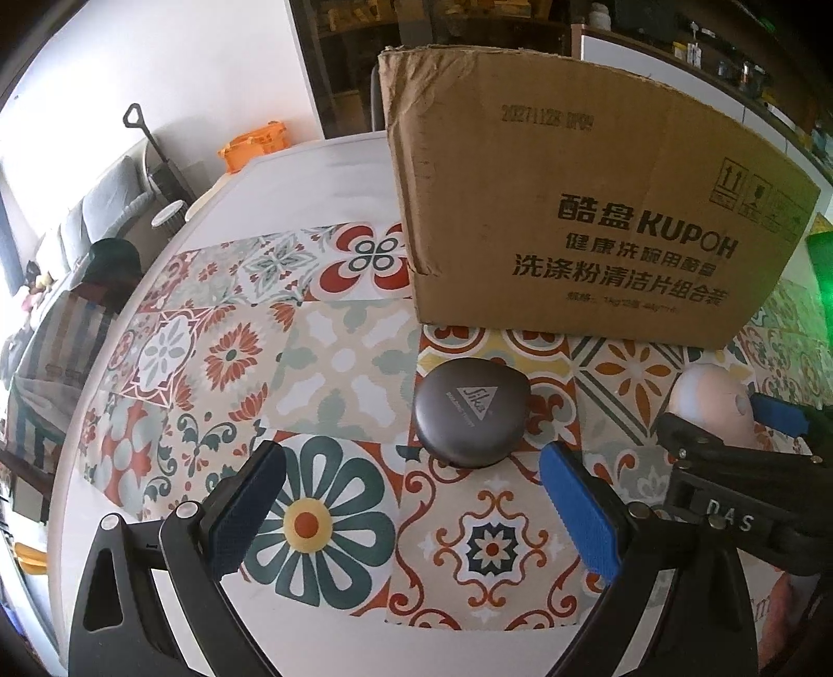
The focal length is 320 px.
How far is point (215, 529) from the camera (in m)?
0.060
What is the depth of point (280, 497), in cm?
15.0
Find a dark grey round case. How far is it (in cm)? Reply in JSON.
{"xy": [469, 403], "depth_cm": 13.9}
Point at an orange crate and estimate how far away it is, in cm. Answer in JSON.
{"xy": [267, 139], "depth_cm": 103.5}
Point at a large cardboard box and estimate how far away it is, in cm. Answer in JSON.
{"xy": [568, 196], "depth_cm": 10.5}
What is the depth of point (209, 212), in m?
0.369
